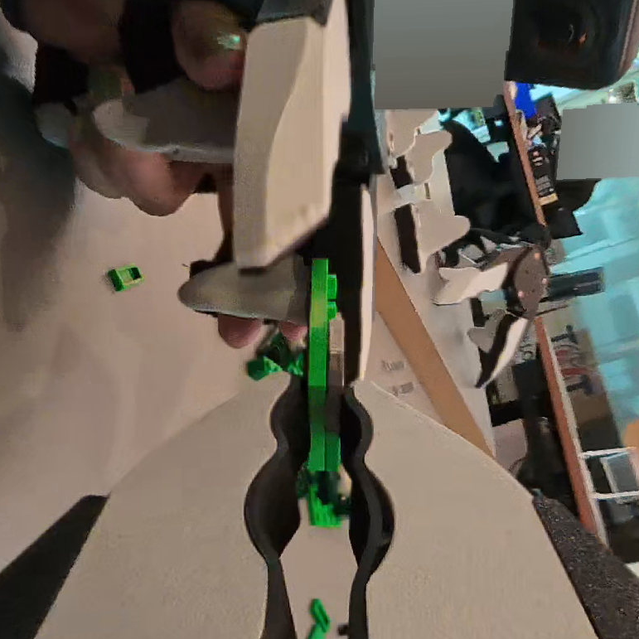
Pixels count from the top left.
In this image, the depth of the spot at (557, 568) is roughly 3.1 in.
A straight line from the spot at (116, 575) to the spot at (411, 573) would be 1.4 in long.
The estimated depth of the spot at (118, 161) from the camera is 8.3 in.
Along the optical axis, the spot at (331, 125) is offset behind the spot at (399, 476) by 2.2 in.
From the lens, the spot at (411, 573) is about 3.1 in away.
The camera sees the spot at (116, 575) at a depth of 3.0 in.
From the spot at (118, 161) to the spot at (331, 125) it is 3.3 in.
